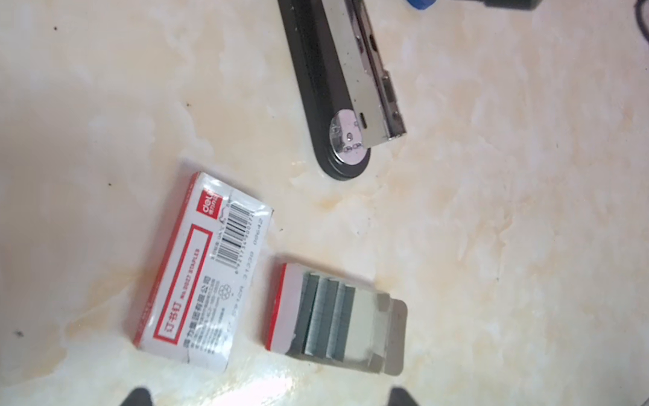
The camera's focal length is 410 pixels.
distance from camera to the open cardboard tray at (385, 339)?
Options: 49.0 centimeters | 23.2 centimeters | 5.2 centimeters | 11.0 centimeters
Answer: 23.2 centimeters
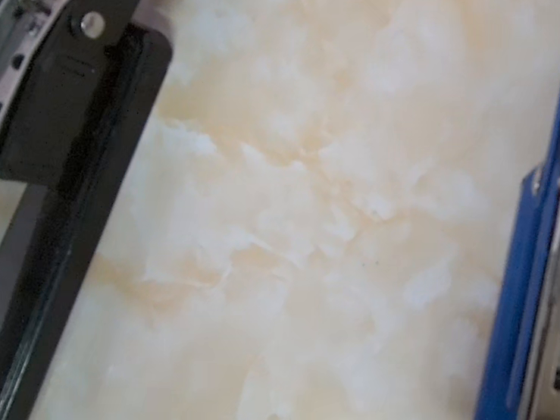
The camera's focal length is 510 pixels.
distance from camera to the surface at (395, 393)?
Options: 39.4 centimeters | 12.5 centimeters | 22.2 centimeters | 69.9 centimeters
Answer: 12.5 centimeters
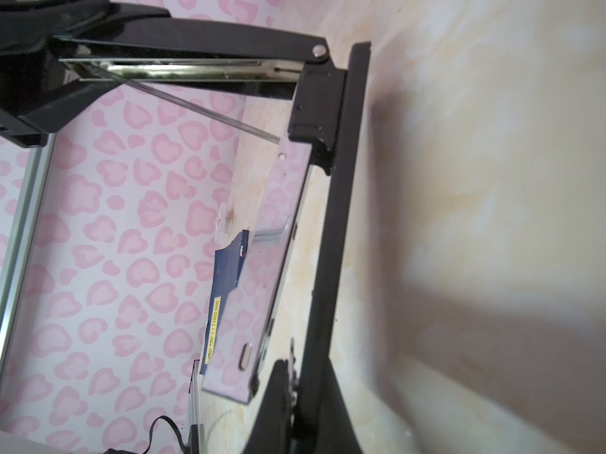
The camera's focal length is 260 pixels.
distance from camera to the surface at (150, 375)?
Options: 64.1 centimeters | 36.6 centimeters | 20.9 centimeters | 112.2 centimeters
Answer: 64.1 centimeters
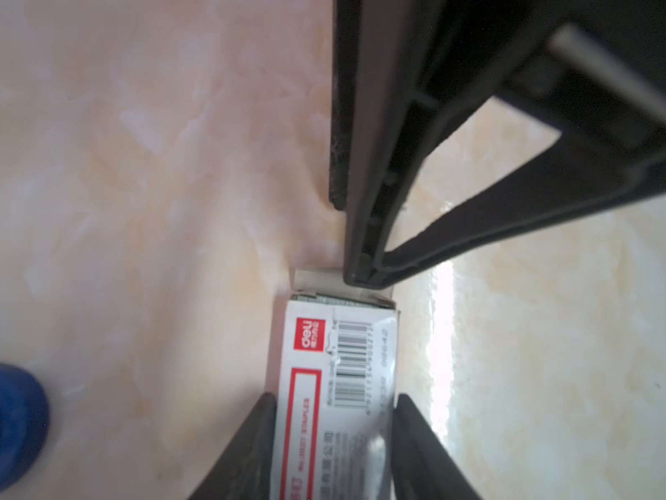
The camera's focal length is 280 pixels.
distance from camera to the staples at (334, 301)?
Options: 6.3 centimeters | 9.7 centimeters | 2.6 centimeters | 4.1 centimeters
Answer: 9.7 centimeters
